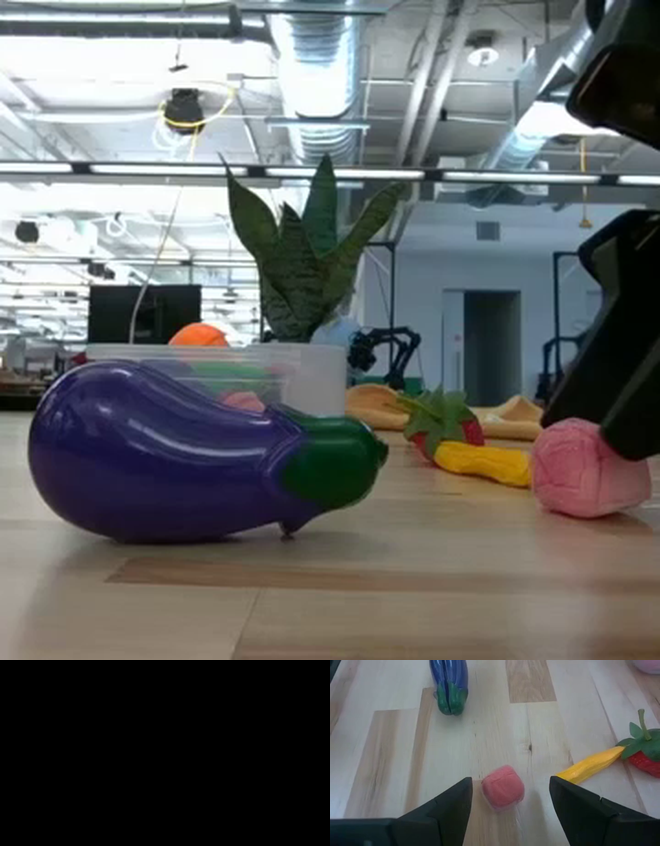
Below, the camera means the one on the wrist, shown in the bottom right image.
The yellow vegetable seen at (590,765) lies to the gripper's right.
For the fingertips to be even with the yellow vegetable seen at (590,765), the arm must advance 0.02 metres.
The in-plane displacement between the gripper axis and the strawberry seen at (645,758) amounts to 0.10 metres right and 0.01 metres up.
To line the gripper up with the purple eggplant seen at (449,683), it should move 0.05 metres left and 0.06 metres up.
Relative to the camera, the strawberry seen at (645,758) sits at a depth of 0.12 metres.
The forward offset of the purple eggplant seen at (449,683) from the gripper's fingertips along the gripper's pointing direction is 0.05 metres.
